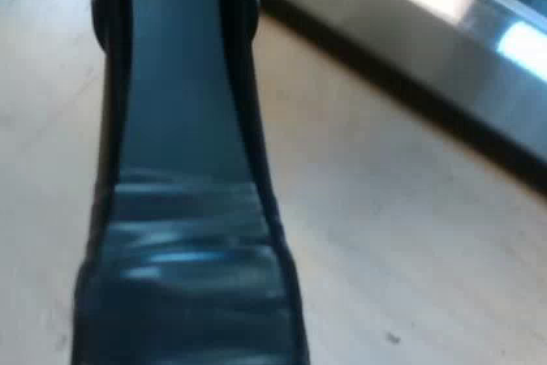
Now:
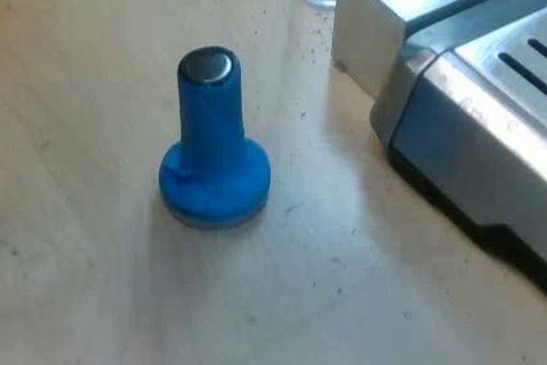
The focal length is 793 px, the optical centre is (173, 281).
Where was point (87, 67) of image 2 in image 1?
out of view
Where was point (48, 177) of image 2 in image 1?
out of view
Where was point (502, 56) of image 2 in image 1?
out of view
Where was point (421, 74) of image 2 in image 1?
out of view
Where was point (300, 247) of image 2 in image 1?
[33, 34]
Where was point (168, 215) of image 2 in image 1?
out of view
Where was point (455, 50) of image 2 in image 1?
out of view
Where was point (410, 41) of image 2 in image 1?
out of view
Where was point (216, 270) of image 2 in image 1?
out of view
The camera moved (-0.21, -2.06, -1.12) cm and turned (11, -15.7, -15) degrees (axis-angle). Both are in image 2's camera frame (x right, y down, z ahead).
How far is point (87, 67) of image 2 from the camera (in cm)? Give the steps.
Same point in image 1: out of view, so can't triangulate
Depth ≈ 42.6 cm
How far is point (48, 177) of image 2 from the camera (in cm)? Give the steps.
Same point in image 1: out of view, so can't triangulate
Depth ≈ 38.1 cm
